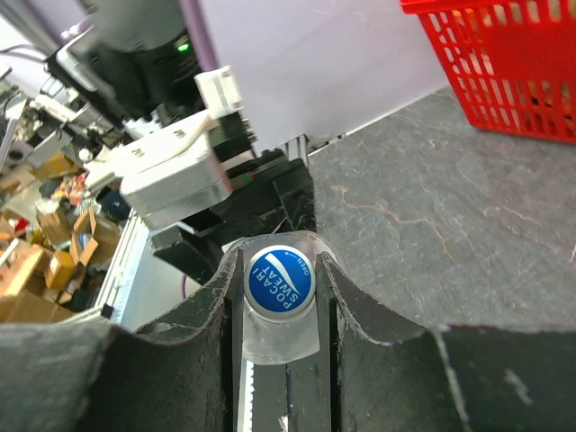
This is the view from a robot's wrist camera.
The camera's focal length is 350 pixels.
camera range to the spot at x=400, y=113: 66.8cm
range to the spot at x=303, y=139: 79.4cm
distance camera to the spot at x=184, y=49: 18.3cm
